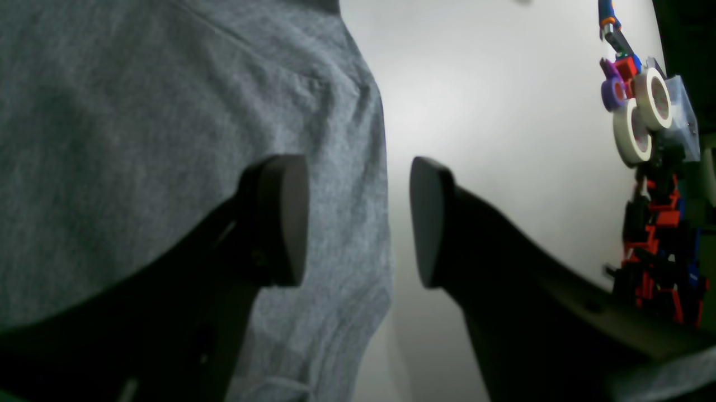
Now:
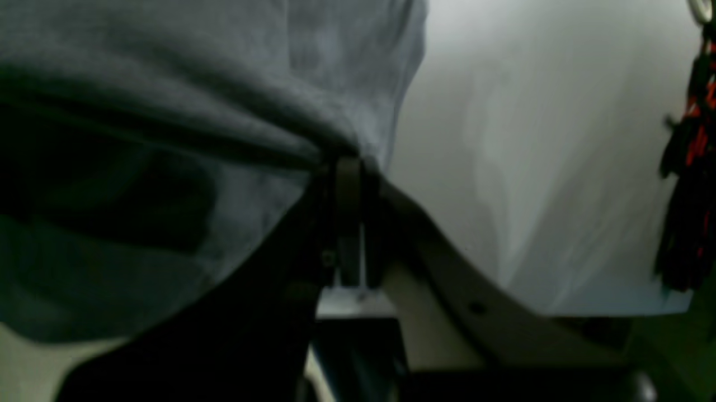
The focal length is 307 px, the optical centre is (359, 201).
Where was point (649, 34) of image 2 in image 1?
[574, 201]
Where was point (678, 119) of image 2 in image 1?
[617, 266]
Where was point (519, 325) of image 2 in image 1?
on the gripper
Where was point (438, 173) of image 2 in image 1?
[402, 373]
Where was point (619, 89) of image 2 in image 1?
[560, 251]
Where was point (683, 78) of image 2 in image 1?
[612, 230]
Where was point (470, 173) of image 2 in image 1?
[435, 364]
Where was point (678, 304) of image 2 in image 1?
out of view
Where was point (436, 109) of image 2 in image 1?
[395, 308]
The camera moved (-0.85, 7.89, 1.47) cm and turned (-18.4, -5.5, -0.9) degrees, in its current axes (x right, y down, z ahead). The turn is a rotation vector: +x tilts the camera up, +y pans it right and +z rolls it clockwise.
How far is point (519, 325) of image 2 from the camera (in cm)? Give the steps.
In image 1: it moves with the camera, so can't triangulate
Estimated depth: about 5.3 cm
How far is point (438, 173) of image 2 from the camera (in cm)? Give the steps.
In image 1: (402, 373)
Lens distortion: small
With the camera's turn undone = (402, 373) rotated by (18.4, 5.5, 0.9) degrees = (424, 262)
Disparity in y = 262 - 173 = 89 px
Pixels from centre = 262 - 201 = 61 px
Depth = (focal length * move down - pixels from centre * move ahead) / disparity = (307 * 7.89 - 61 * 1.47) / 89 = (2422.23 - 89.67) / 89 = 2332.56 / 89 = 26.2 cm
